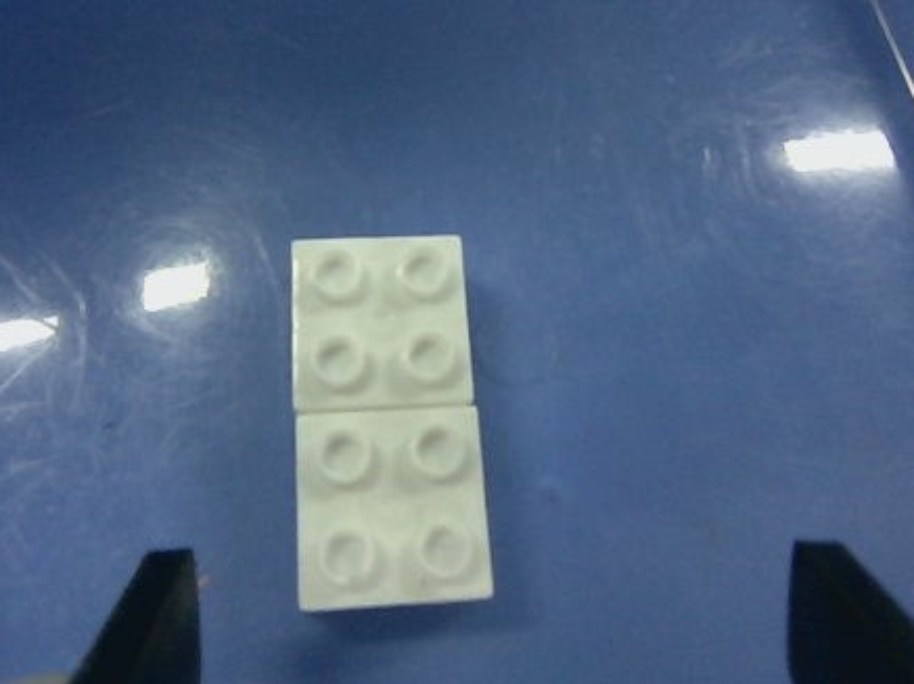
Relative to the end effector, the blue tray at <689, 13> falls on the right.
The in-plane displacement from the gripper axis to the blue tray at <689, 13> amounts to 0.055 m right and 0.099 m up.
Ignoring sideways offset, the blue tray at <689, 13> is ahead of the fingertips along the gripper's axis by 0.093 m.
